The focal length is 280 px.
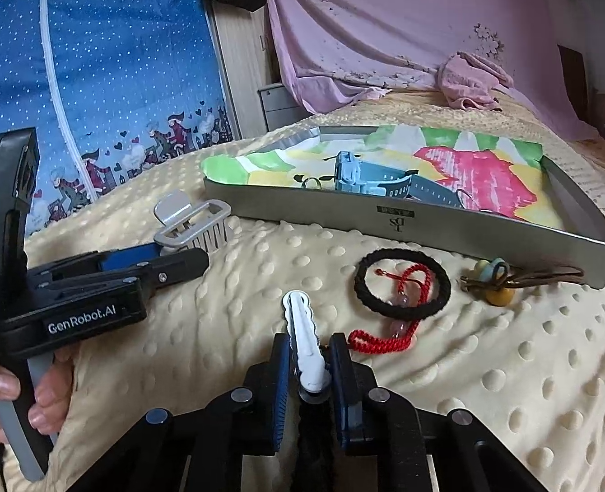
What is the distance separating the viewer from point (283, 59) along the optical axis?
1246 mm

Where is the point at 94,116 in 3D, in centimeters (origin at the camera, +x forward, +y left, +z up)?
(62.1, 64.9, 42.7)

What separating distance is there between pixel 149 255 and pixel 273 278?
100mm

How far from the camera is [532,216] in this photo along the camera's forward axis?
0.182 m

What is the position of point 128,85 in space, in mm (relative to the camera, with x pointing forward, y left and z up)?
(691, 585, 564)

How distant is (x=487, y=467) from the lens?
0.039 meters

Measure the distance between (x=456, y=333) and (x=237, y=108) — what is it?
4.710 feet

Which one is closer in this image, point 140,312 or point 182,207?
point 140,312

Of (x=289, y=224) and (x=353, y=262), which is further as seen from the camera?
(x=289, y=224)

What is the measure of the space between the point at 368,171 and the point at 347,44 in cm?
141.4

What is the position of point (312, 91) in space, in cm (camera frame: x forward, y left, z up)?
(121.9, -4.8, 76.4)

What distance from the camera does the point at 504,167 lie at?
265 millimetres

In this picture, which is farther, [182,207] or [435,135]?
[435,135]

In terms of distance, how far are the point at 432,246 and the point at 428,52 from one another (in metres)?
1.472

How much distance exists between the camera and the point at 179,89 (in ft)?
2.845

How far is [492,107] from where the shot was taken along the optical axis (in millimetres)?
718

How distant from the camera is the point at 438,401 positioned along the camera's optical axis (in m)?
0.082

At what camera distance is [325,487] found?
0.215 ft

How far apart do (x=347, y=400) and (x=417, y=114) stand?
0.753 m

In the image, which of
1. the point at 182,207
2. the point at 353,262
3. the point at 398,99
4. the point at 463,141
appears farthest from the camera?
the point at 398,99

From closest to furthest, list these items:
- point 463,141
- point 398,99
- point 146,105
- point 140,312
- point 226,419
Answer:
1. point 226,419
2. point 140,312
3. point 463,141
4. point 146,105
5. point 398,99

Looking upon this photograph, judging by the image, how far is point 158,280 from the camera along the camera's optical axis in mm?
139

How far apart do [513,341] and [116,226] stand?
34.2 centimetres
